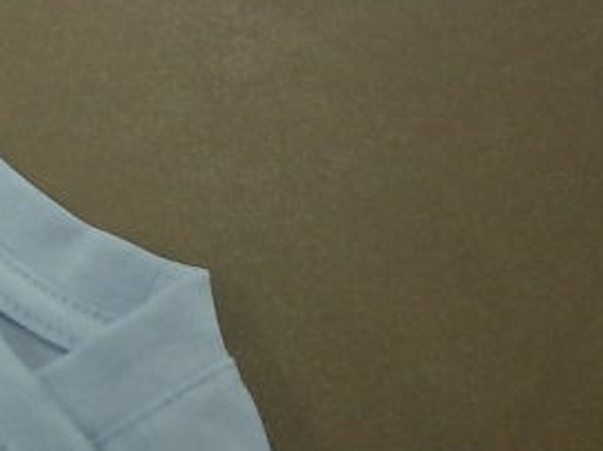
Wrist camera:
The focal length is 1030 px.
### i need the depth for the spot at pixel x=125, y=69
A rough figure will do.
227 mm.

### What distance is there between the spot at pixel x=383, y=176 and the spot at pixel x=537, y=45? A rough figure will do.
46 mm.

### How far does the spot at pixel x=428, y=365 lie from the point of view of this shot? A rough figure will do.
193 mm.

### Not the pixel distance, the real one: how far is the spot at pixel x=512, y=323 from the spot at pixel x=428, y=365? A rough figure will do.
18 mm.

